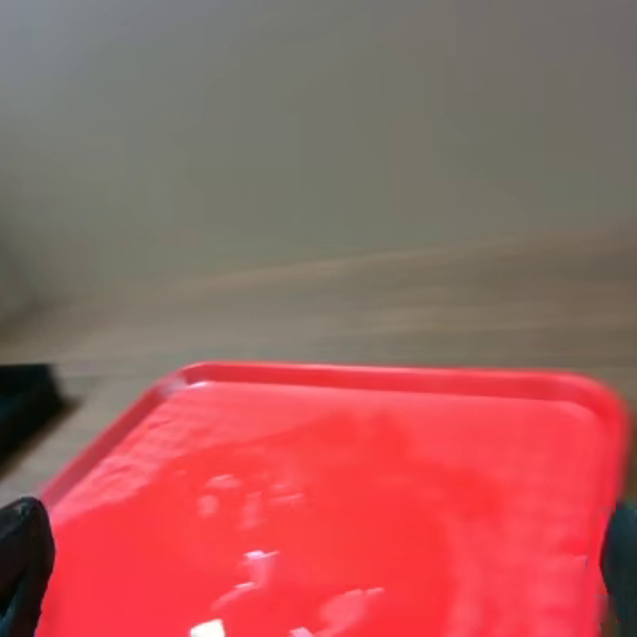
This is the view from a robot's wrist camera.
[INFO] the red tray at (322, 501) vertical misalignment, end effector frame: down 18.6cm
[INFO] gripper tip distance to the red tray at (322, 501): 28.0cm
